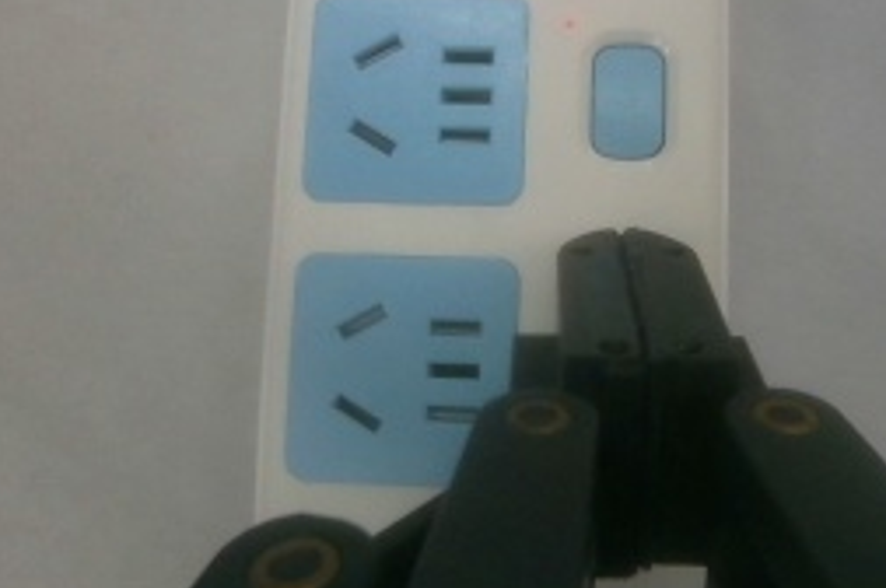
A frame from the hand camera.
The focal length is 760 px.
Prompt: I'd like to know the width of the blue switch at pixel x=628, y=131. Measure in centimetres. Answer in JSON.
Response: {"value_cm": 1}

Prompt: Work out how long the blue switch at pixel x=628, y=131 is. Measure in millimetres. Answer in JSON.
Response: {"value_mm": 18}

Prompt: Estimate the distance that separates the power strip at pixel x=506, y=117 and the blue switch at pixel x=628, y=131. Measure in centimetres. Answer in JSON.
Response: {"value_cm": 2}

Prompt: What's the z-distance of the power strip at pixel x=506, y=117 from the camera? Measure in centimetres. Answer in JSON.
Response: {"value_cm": 12}

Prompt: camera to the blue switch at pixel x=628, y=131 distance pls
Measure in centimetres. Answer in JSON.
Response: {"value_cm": 12}

